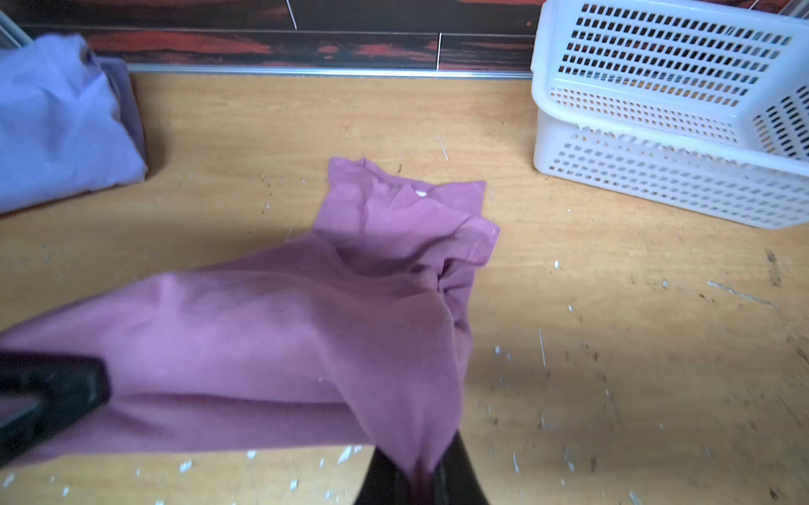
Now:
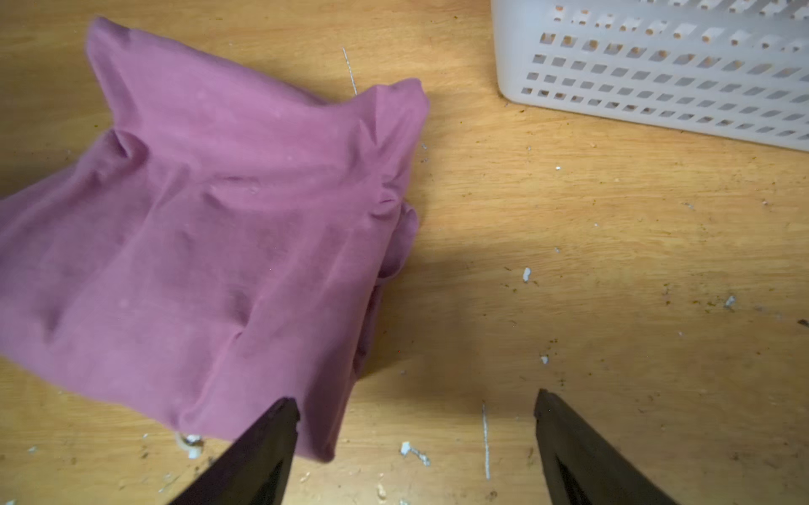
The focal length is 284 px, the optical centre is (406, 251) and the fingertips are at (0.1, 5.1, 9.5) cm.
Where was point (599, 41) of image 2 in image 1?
[592, 149]
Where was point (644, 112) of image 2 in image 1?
[613, 184]
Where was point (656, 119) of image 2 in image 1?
[620, 189]
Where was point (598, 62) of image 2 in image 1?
[591, 158]
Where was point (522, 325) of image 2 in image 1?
[557, 290]
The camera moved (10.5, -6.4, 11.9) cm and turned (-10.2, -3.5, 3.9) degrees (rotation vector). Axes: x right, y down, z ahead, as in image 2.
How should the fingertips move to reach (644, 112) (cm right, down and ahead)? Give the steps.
Same point in image 1: (613, 184)
Lens distortion: small
Corrected for the turn = (613, 184) rotated by (10.2, 3.5, -3.9) degrees = (649, 106)
Shift in y = 106 - 112 = -6 px, too small to triangulate
Estimated depth ≈ 17.8 cm
Right of the camera ≈ 15.0 cm
Down from the camera ≈ -8.2 cm
Offset = (right, down, depth) - fingertips = (15.0, -8.2, 17.8) - (0.1, 5.1, 9.5) = (14.9, -13.3, 8.3) cm
Would closing now pinch that exact spot? no
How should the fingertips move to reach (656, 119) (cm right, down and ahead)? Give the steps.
Same point in image 1: (620, 189)
Lens distortion: small
Corrected for the turn = (620, 189) rotated by (10.2, 3.5, -3.9) degrees = (657, 111)
Shift in y = 111 - 119 = -8 px, too small to triangulate
Estimated depth ≈ 18.1 cm
Right of the camera ≈ 16.0 cm
Down from the camera ≈ -7.8 cm
Offset = (right, down, depth) - fingertips = (16.0, -7.8, 18.1) - (0.1, 5.1, 9.5) = (15.9, -12.9, 8.6) cm
Would closing now pinch that exact spot? no
